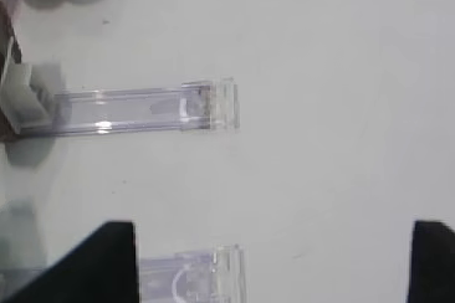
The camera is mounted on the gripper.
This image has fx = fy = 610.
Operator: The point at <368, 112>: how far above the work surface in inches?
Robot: Measured up from the work surface, the point at <368, 112> is at 0.0 inches.
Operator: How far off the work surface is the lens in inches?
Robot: The lens's height over the work surface is 12.4 inches.
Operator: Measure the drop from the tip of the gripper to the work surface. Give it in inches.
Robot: The fingertips are 7.9 inches off the work surface.
